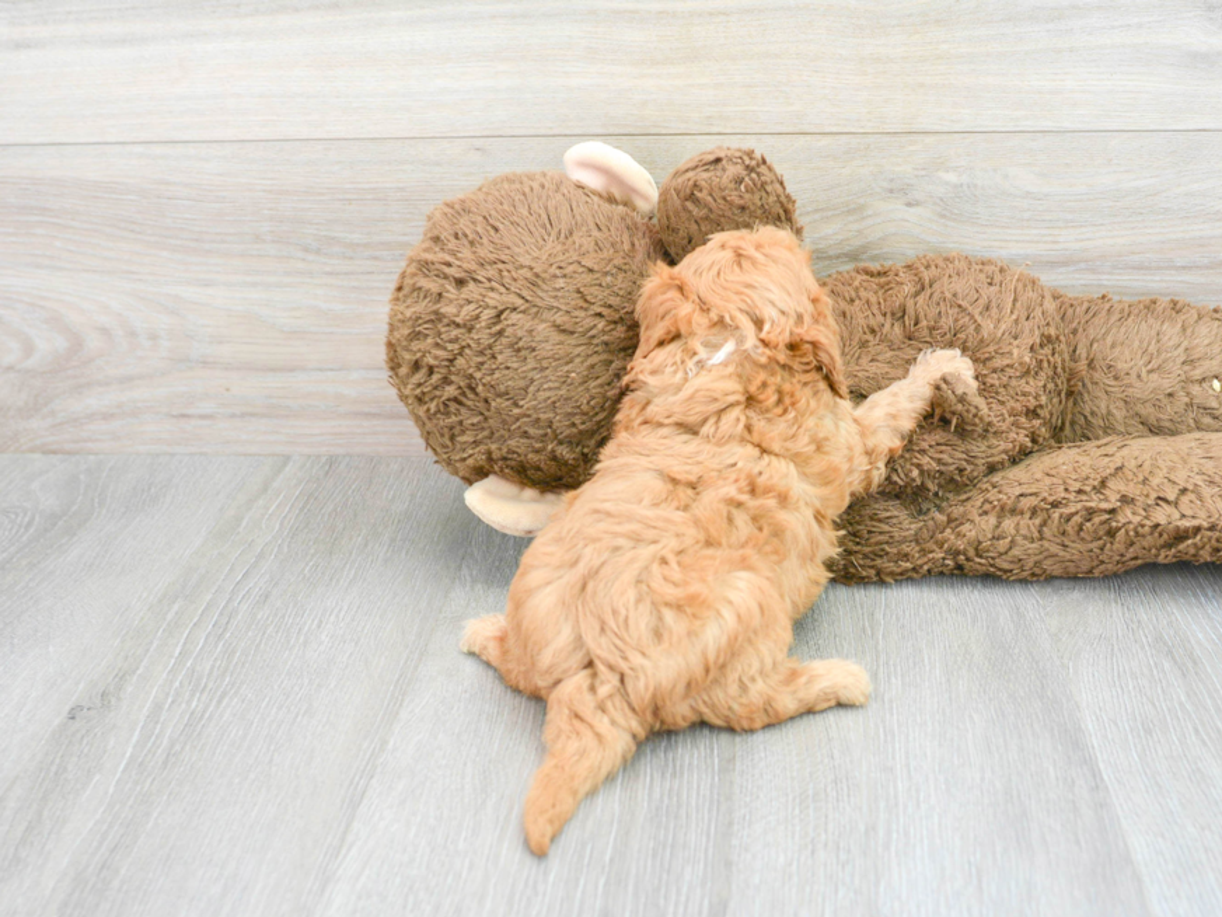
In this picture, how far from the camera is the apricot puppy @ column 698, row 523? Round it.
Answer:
0.68 m.
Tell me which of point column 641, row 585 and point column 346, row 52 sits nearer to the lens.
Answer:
Point column 641, row 585.
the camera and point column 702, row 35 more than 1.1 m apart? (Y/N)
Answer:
N.
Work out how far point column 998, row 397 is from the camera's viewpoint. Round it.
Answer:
0.79 m.
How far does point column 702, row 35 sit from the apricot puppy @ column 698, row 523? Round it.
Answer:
0.33 m.
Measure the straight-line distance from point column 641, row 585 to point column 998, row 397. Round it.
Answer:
0.26 m.
